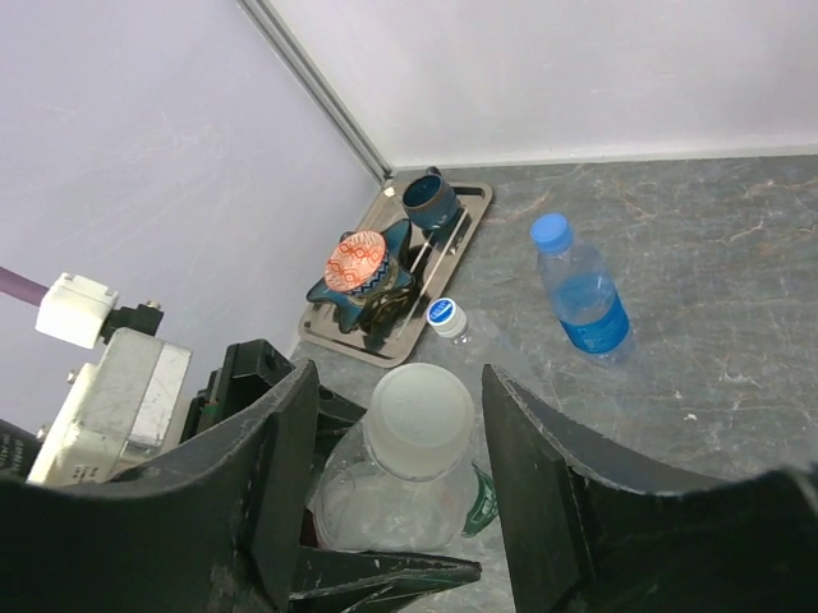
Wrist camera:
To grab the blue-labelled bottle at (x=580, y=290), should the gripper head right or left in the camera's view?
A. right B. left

A

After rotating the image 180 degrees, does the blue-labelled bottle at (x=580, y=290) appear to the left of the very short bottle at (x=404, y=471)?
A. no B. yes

B

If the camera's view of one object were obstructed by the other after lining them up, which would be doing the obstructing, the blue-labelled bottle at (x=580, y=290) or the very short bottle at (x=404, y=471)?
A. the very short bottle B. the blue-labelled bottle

A

